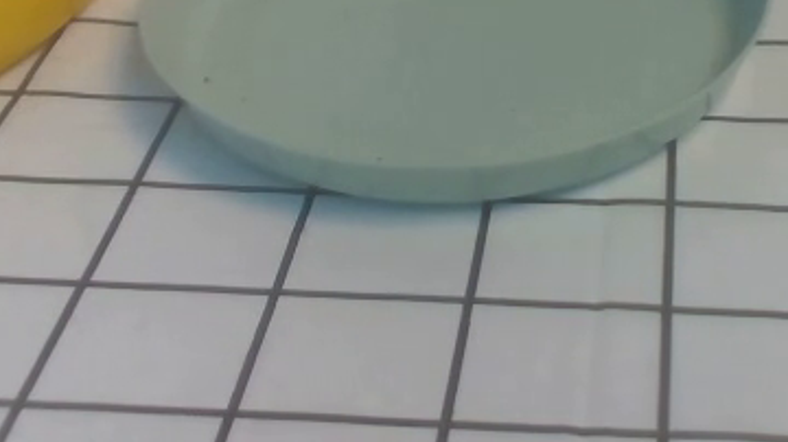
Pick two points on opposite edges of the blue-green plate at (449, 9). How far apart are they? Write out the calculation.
Actual size ≈ 18.7 cm
Edge pixels: (138, 22), (762, 22)
Size in the image = 762 - 138 = 624 px
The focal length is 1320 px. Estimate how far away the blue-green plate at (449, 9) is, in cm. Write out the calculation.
Distance = focal length * actual size / size in the image = 1320 * 18.7 / 624 = 39.6 cm
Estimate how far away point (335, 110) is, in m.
0.389
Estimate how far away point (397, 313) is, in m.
0.330
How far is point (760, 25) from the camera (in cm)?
39.4
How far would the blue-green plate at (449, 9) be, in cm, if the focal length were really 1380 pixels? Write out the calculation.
Distance = focal length * actual size / size in the image = 1380 * 18.7 / 624 = 41.4 cm
